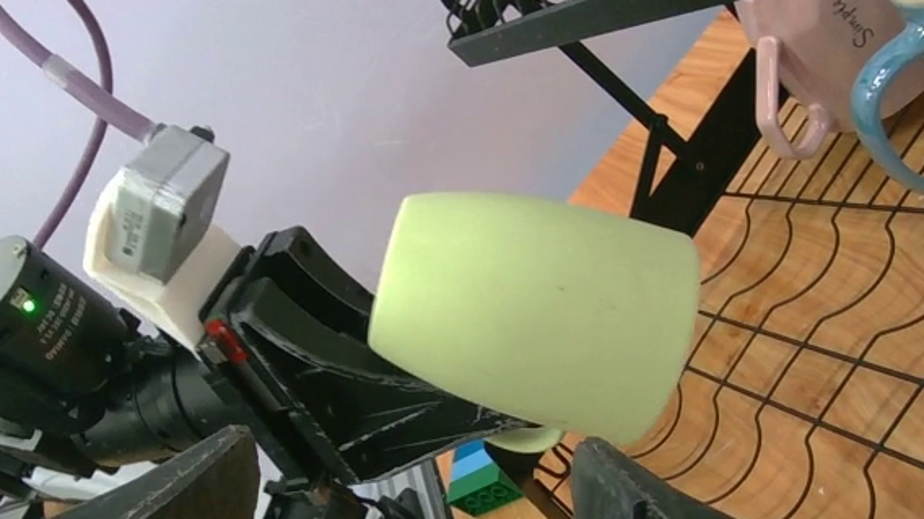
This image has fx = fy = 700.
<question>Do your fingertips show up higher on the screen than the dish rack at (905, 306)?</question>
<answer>No.</answer>
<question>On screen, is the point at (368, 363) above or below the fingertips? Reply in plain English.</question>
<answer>In the 2D image, the point at (368, 363) is above the fingertips.</answer>
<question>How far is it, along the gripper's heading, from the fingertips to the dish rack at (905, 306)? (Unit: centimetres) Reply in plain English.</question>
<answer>I'd say 16.6 centimeters.</answer>
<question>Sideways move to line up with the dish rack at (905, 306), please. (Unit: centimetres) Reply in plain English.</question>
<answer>That's 24.3 centimeters to the right.</answer>
